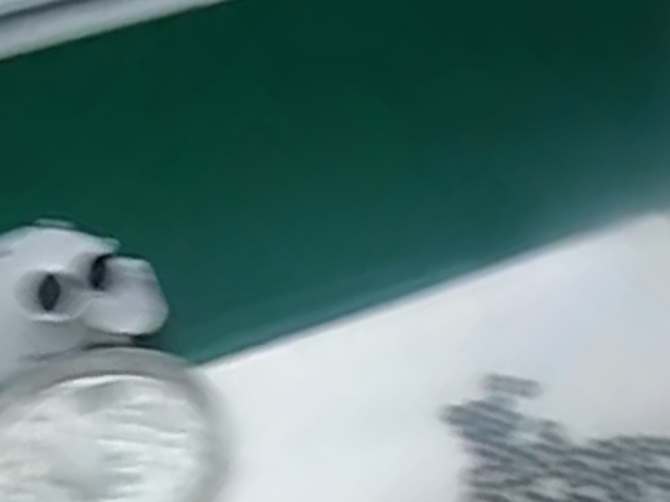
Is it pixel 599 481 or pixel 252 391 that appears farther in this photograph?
pixel 252 391

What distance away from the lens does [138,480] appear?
1.539ft

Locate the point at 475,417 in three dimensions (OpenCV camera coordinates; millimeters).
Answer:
(65, 77, 463)

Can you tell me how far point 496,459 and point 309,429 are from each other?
0.289ft

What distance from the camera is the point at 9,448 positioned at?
0.496m

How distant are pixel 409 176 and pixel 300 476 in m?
0.889

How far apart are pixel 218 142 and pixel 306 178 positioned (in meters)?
0.125

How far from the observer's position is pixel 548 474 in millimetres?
435

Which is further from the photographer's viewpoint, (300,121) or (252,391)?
(300,121)

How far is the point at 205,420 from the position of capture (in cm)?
48.5

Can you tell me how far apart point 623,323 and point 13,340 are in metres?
0.307

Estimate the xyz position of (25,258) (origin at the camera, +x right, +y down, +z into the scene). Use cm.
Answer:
(-15.5, 0.4, 52.7)

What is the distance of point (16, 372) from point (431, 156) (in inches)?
32.27

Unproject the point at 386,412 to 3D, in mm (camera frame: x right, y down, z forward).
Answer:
(24, 76, 473)

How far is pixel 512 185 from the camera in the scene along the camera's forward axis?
1.261 m

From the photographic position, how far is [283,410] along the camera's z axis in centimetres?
48.5

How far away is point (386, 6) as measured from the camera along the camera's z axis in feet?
3.681

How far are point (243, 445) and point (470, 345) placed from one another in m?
0.118

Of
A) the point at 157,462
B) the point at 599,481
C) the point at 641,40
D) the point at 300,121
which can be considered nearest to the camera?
the point at 599,481

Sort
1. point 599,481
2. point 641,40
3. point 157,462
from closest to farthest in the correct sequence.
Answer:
point 599,481
point 157,462
point 641,40

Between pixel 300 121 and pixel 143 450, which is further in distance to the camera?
pixel 300 121

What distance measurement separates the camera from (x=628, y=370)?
46.1 centimetres

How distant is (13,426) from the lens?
0.506 m
